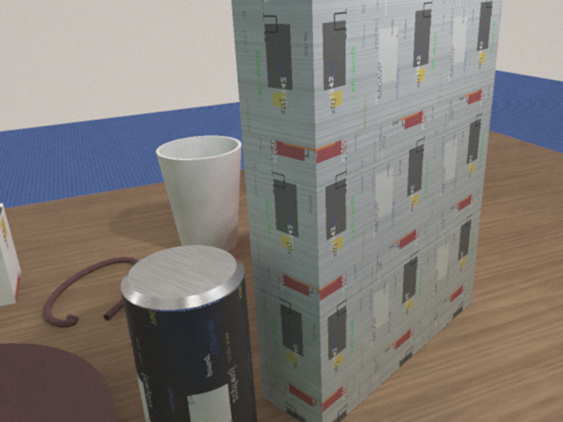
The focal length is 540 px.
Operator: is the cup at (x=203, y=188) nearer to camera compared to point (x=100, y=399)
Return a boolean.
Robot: False
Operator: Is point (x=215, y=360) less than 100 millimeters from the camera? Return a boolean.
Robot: False
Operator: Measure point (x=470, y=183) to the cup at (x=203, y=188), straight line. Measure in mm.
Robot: 252 millimeters
